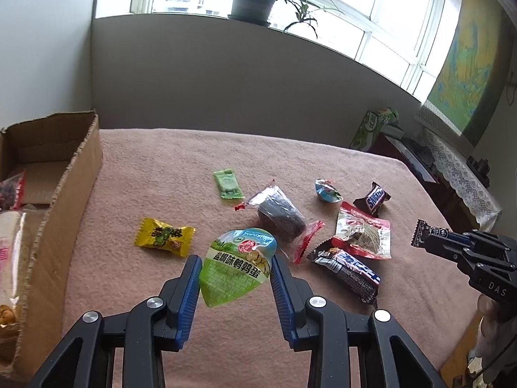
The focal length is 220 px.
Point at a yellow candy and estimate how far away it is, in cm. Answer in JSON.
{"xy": [164, 236], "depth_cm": 17.6}
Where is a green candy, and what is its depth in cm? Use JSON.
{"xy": [227, 184], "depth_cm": 24.2}
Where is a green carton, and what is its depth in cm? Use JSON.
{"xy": [373, 130], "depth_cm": 80.1}
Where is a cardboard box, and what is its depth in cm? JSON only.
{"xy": [60, 194], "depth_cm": 11.8}
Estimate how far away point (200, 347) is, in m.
0.126
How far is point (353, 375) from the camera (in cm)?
12.1
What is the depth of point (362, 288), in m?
0.163
